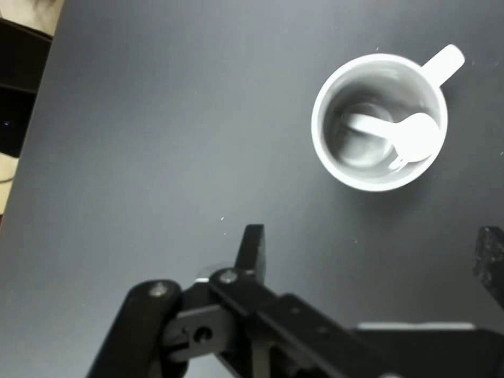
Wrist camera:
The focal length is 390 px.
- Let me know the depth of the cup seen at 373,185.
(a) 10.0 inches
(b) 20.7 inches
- a
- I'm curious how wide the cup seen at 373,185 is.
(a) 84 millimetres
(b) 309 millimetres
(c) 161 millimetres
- a
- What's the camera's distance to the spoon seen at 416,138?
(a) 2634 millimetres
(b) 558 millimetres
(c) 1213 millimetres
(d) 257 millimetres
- d
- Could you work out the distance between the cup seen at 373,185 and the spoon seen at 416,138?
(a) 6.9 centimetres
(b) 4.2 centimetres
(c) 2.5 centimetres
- b
